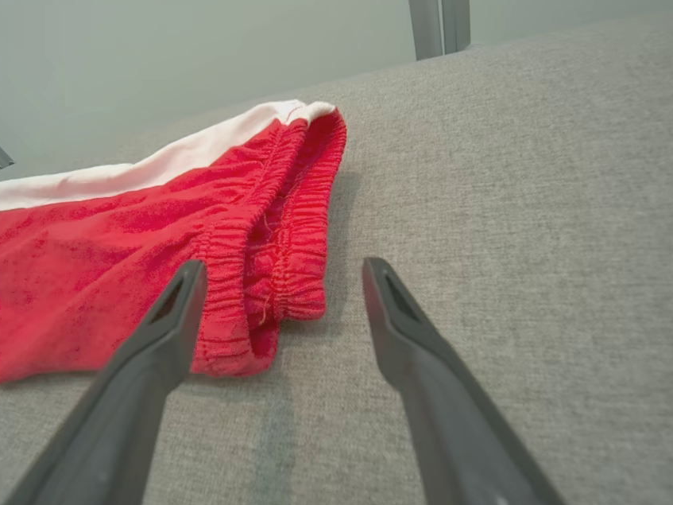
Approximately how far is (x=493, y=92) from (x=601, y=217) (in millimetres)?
110

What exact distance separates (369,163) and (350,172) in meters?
0.011

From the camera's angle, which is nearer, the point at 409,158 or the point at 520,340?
the point at 520,340

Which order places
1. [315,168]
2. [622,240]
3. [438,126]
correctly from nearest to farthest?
[622,240] → [315,168] → [438,126]

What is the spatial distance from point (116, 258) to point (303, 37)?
520 millimetres

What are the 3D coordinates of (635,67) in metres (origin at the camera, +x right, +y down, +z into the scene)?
(0.152, -0.095, 0.220)

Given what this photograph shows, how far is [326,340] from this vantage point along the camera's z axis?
0.480ft

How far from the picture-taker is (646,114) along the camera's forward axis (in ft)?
0.619

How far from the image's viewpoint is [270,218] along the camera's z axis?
15.6cm

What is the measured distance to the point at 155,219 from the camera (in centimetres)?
17.4

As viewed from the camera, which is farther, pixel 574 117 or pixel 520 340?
pixel 574 117

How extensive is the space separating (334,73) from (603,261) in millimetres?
550

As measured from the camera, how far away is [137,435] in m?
0.062

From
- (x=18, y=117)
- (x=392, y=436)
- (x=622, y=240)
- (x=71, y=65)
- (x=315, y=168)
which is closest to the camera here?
(x=392, y=436)

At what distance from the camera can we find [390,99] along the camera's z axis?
263 millimetres

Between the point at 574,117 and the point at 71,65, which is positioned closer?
the point at 574,117

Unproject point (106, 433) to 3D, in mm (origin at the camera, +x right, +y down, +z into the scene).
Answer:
(-36, 29, 57)

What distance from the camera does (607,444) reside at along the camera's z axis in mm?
111

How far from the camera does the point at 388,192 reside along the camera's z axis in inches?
7.54

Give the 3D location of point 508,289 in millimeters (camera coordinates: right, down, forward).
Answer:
(57, 12, 145)

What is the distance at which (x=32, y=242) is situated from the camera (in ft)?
0.595

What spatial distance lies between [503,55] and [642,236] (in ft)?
0.587

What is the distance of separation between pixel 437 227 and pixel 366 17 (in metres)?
0.492
